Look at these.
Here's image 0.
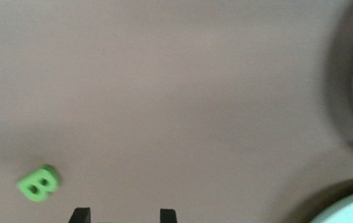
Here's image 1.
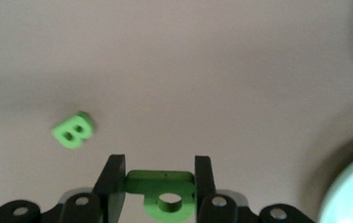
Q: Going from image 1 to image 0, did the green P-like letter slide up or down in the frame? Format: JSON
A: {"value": "down"}
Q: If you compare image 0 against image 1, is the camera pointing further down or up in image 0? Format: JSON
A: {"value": "up"}
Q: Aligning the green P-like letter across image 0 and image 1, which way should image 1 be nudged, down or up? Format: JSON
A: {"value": "down"}
